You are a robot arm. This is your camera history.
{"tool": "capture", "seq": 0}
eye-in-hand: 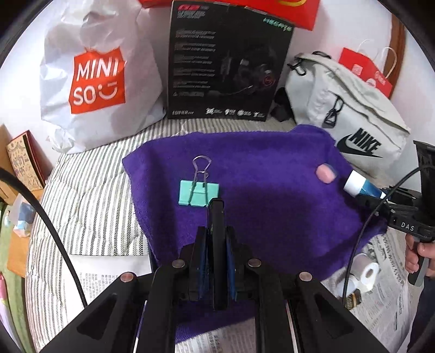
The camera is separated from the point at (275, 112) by 35.5cm.
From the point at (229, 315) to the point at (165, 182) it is 15.5cm.
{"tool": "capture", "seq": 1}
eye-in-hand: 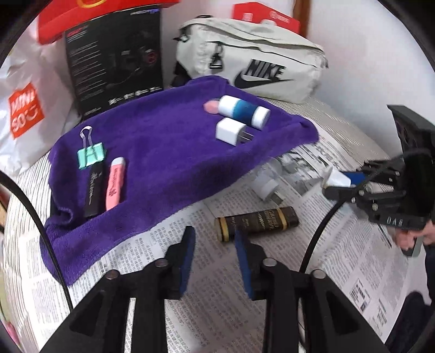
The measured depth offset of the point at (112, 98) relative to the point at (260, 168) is 8.4cm.
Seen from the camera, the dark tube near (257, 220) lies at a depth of 14.2cm.
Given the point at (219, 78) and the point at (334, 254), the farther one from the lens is the point at (219, 78).
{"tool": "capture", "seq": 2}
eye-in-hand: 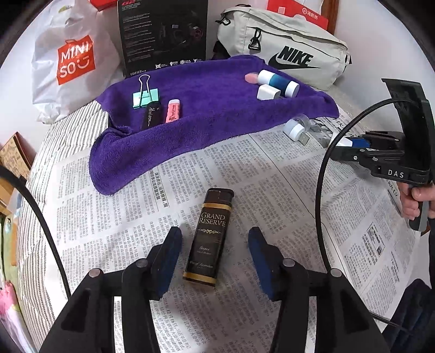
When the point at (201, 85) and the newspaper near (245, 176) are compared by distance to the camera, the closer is the newspaper near (245, 176).
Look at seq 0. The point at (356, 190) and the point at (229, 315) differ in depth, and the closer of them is the point at (229, 315).
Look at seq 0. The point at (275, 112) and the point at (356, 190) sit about 26.6cm from each other.
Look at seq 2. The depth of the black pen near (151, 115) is 18.5cm.
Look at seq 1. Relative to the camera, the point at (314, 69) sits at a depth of 27.5cm.
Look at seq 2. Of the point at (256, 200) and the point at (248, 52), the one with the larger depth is the point at (248, 52).
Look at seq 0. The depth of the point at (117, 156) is 22.4cm.
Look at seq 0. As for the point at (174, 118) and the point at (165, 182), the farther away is the point at (174, 118).
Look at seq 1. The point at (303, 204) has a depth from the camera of 16.6cm.
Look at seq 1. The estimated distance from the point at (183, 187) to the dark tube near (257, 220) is 7.0cm.
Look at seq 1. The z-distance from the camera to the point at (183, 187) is 13.7cm.
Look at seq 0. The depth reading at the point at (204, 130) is 28.5cm.
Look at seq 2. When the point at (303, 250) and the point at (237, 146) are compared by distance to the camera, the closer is the point at (303, 250).
